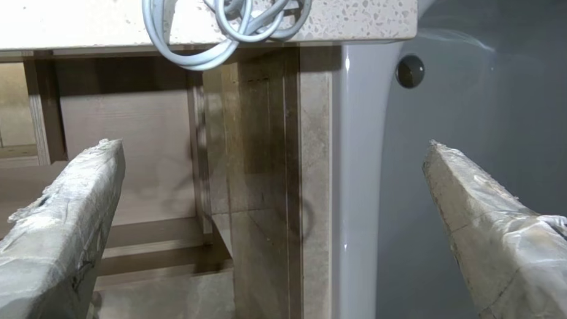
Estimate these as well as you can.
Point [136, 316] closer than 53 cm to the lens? no
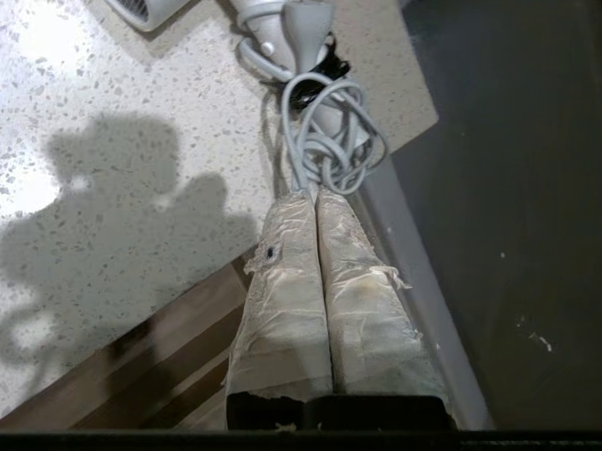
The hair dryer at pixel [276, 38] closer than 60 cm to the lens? yes
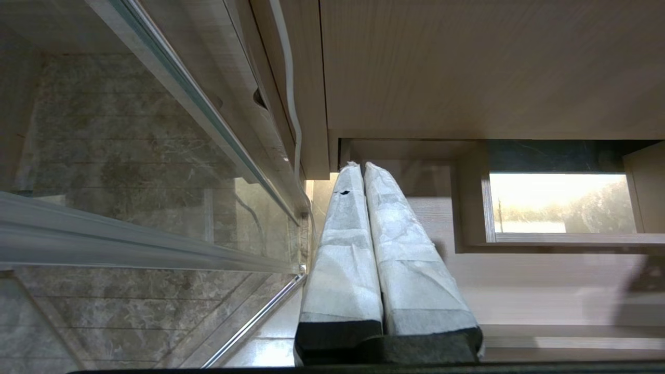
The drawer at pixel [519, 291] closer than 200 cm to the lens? yes
